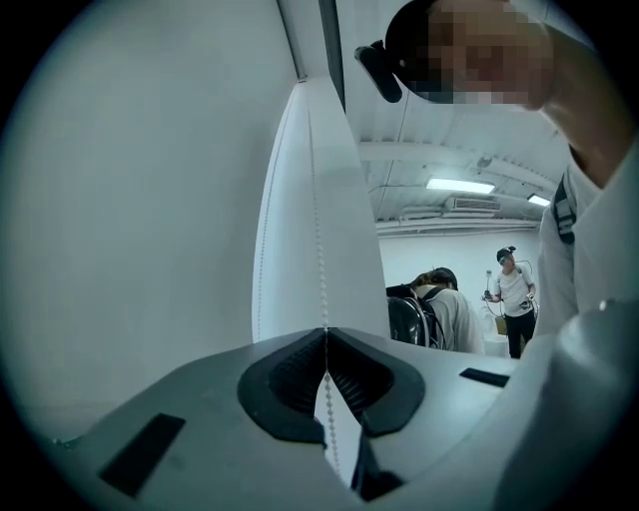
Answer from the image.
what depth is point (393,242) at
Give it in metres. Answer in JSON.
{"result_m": 2.59}

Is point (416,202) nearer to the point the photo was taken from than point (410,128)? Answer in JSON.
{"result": false}

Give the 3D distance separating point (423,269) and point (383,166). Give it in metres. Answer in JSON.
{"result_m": 1.85}

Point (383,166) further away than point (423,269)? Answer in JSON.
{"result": false}

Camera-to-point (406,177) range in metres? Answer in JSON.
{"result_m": 1.71}

